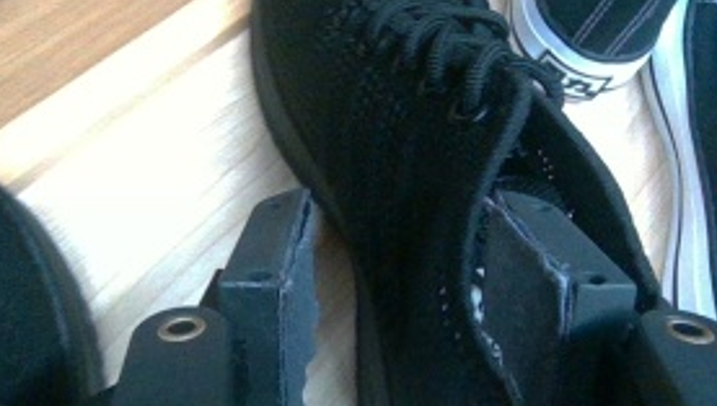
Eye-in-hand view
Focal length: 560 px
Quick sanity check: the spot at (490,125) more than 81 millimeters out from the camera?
Yes.
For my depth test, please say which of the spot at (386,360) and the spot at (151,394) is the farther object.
The spot at (386,360).
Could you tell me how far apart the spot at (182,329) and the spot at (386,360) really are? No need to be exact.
102 millimeters.
